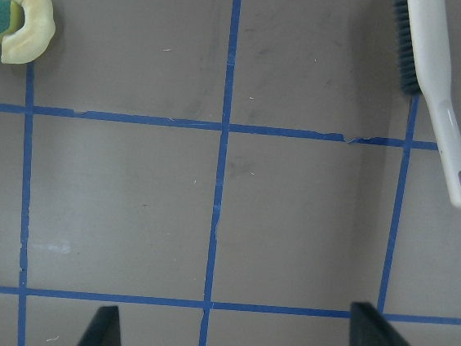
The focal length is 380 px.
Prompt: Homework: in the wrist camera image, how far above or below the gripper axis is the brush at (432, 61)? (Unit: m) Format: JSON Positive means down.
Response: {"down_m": -0.16}

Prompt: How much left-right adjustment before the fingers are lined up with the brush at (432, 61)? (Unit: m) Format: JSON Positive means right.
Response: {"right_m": 0.24}

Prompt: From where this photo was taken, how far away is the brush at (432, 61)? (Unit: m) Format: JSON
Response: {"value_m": 0.42}

